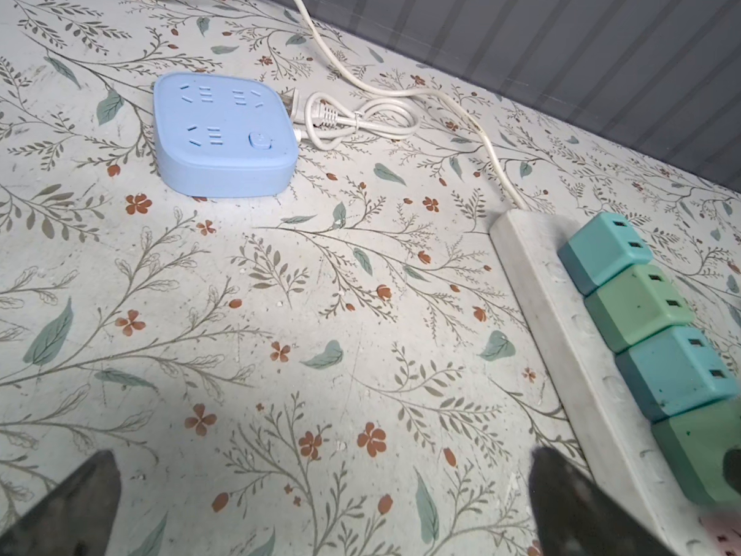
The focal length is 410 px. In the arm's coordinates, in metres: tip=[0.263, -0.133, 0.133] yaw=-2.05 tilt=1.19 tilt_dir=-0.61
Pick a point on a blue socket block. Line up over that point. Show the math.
Blue socket block: pixel (222, 142)
Where the gripper would land: (233, 545)
Offset right in the picture ≈ -0.039 m
Offset up in the picture ≈ 0.207 m
Picture right, in the arm's axes = (cos(yaw), sin(yaw)) = (cos(-2.05), sin(-2.05)) = (-0.461, -0.887)
Picture up, in the arm's axes = (-sin(yaw), cos(yaw)) = (0.887, -0.461)
Move = offset right · picture right + offset up · picture up = -0.039 · (-0.461, -0.887) + 0.207 · (0.887, -0.461) = (0.202, -0.061) m
New position = tip + move = (0.263, -0.133) + (0.202, -0.061) = (0.465, -0.194) m
Length of the move = √(0.202² + (-0.061)²) = 0.211 m
Lined up already (within 0.02 m)? 0.211 ≥ 0.02, so no
